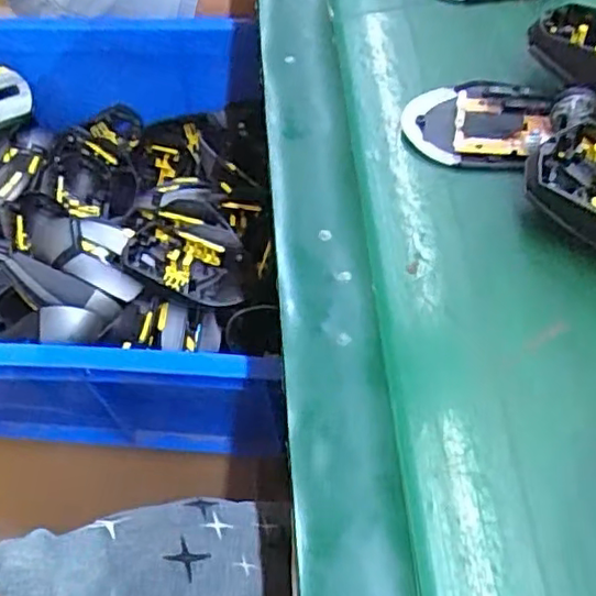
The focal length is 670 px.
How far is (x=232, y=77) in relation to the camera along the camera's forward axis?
803 millimetres

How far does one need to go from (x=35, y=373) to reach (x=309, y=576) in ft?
1.191

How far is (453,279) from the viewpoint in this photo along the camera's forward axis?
14.39 inches

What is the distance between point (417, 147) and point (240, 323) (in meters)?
0.221

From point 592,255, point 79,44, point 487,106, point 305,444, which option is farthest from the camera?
point 79,44

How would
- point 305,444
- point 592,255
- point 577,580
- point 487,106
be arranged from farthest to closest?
point 487,106
point 592,255
point 305,444
point 577,580

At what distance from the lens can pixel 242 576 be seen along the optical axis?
39.4 cm

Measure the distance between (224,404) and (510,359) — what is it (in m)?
0.305

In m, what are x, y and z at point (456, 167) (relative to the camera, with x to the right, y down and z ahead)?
(0.094, -0.076, 0.407)

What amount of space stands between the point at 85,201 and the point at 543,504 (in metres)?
0.655

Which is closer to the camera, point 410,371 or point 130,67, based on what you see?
point 410,371

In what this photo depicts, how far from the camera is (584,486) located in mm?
297

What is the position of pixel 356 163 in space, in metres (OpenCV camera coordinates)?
(0.035, -0.080, 0.416)

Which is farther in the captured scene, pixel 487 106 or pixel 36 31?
pixel 36 31

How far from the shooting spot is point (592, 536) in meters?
0.287

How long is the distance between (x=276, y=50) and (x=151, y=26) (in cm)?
36.3

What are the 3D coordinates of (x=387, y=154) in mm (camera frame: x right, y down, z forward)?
(54, -86, 420)

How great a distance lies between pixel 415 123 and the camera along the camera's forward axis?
1.400 feet

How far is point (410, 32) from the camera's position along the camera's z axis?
1.564 ft

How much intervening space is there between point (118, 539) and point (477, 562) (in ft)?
0.706

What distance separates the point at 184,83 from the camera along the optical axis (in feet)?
2.692

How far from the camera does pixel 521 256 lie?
0.366 meters

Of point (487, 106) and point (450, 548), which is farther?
point (487, 106)
